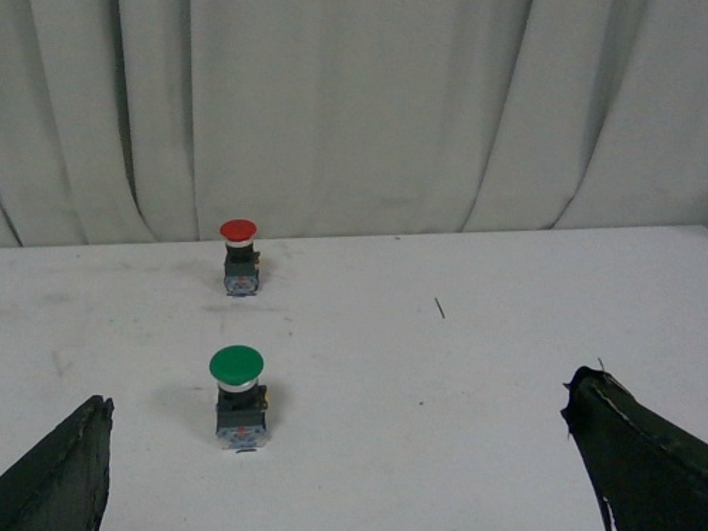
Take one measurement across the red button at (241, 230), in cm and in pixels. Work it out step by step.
Physical size: about 3.6 cm
Edges: (220, 230), (255, 230)
Size in pixels = 255 - 220 = 35 px
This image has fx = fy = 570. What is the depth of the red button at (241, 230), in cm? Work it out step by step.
Distance from the camera = focal length * physical size / size in pixels = 570 * 3.6 / 35 = 58.6 cm
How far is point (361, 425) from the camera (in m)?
0.442
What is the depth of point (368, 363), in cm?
50.6
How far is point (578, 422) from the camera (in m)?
0.099
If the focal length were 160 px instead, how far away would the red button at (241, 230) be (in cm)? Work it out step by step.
Distance from the camera = focal length * physical size / size in pixels = 160 * 3.6 / 35 = 16.5 cm
